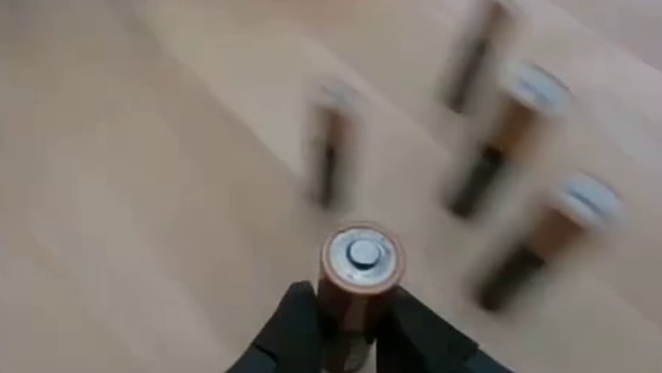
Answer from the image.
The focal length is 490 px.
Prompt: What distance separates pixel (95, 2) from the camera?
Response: About 19.7 cm.

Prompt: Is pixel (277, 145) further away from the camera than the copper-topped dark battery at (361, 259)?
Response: Yes.

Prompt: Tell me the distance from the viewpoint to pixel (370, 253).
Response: Close to 8.5 cm.

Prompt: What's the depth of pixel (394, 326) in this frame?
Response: About 8.6 cm from the camera.

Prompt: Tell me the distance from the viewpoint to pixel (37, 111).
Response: I'd say 16.3 cm.

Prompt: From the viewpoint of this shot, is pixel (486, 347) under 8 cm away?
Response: No.

